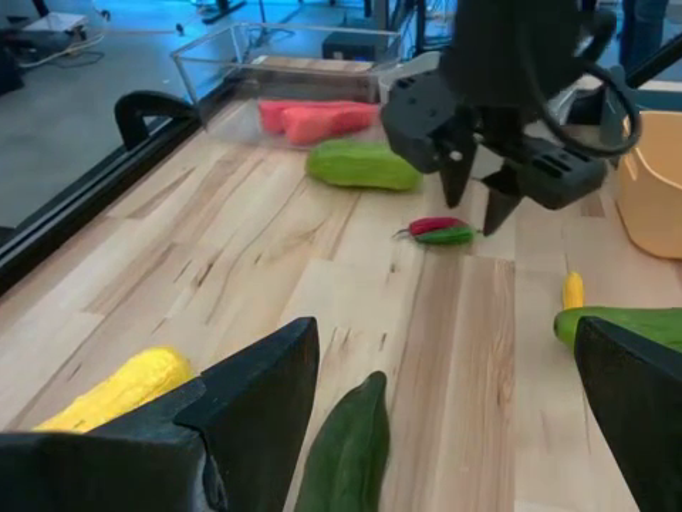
how far left-right is the dark green cucumber @ (348, 452) relative to the hand
Answer: Should be 4.0 centimetres left.
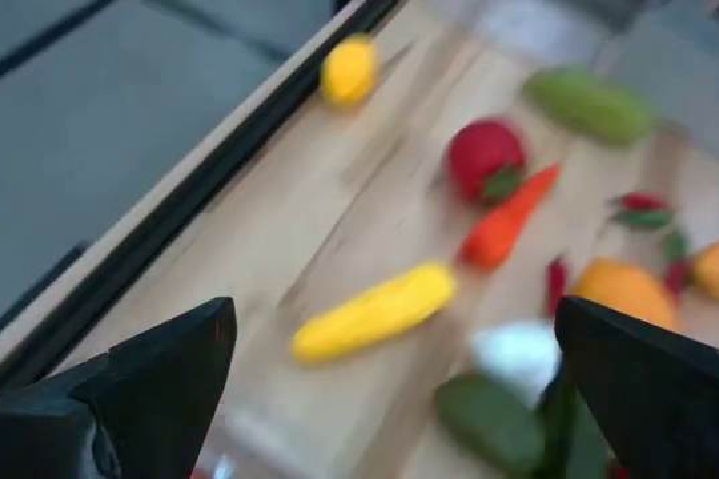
how far left-right is the orange-yellow fruit @ (617, 285) relative to the hand
Answer: Should be 17.7 centimetres right.
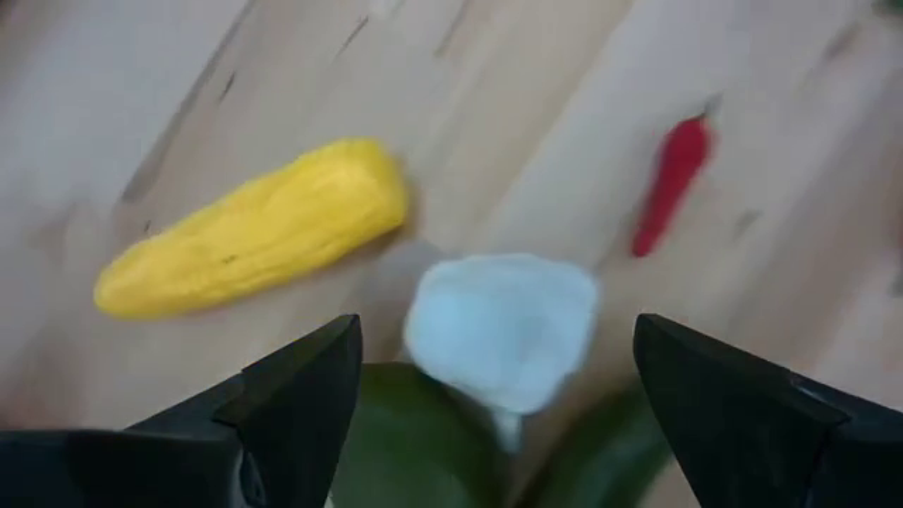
how far left-right is the yellow vegetable @ (318, 206) relative to the hand
Answer: Should be 5.4 centimetres left.
